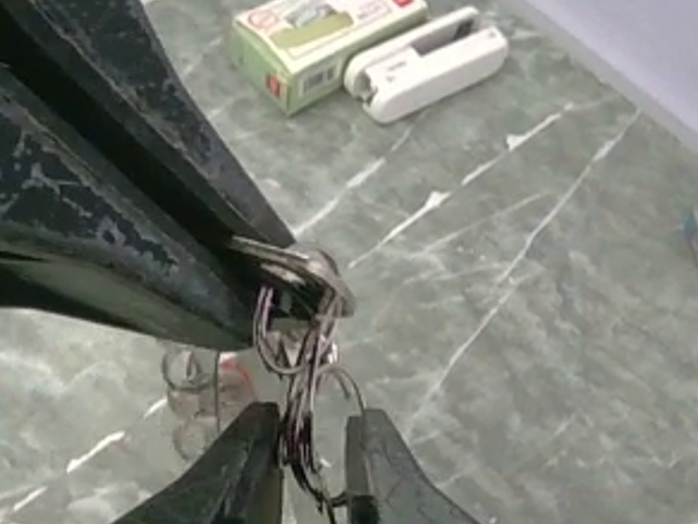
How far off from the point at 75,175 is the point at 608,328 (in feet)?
1.50

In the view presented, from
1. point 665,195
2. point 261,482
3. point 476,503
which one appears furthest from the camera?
point 665,195

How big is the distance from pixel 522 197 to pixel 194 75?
0.680 ft

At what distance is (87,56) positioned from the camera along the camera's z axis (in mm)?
85

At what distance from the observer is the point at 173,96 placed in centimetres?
9.7

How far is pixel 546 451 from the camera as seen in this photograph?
1.515 feet

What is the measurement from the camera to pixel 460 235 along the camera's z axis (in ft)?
1.74

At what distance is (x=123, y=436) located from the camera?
1.419 ft

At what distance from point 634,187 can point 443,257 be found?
0.451ft

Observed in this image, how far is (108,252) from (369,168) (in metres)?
0.46

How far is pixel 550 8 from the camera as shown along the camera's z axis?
0.65 m

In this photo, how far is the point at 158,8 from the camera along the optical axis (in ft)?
1.95

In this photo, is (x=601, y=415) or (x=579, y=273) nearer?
(x=601, y=415)

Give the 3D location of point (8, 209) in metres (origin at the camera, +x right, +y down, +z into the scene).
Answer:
(-0.028, -0.004, 0.079)

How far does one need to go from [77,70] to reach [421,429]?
392 millimetres

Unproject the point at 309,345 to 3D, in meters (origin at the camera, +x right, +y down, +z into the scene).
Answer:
(-0.005, 0.011, 0.128)

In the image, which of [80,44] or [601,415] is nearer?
[80,44]

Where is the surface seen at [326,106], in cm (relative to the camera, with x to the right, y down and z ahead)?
(-1.4, -9.2, 56.9)

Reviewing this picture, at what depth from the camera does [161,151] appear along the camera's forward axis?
9.8 cm

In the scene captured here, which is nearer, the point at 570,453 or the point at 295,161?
the point at 570,453

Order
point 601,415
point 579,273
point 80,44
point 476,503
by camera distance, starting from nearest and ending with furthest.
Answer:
point 80,44, point 476,503, point 601,415, point 579,273

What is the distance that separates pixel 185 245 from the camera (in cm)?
10.5

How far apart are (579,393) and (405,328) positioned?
96 millimetres
